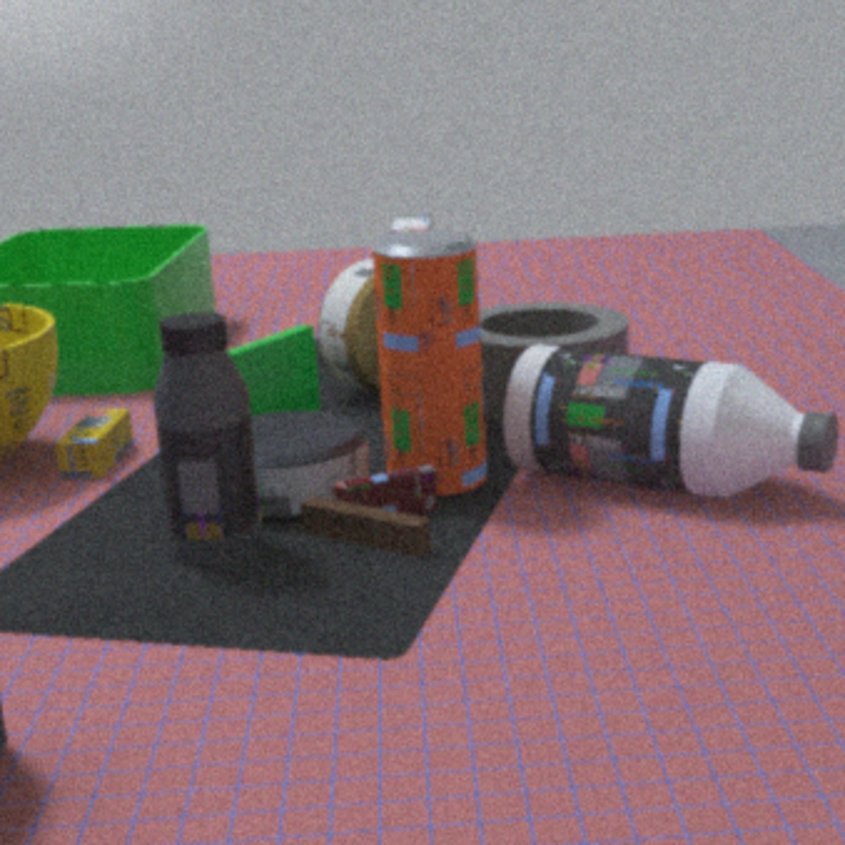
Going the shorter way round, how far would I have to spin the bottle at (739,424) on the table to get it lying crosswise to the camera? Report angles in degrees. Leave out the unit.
31
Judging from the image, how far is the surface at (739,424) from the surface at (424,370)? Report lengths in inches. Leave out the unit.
6.3
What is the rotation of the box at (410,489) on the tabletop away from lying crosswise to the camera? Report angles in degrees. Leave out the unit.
24
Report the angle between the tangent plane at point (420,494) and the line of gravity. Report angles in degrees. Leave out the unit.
0
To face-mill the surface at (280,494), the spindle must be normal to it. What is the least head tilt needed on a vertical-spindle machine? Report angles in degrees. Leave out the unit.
90
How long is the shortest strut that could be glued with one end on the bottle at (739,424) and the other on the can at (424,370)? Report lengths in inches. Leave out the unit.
0.4
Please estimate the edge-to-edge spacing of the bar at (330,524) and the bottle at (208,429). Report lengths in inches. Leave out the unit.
0.8
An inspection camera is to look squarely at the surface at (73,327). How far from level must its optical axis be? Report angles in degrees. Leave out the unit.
0
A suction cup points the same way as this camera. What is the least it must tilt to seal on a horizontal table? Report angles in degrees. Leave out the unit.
72
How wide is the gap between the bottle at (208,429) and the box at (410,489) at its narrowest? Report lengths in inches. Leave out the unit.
1.6
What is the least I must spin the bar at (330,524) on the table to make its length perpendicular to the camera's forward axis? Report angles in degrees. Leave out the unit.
34
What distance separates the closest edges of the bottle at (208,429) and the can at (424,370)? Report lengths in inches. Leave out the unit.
3.2
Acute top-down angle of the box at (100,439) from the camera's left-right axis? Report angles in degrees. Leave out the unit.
83
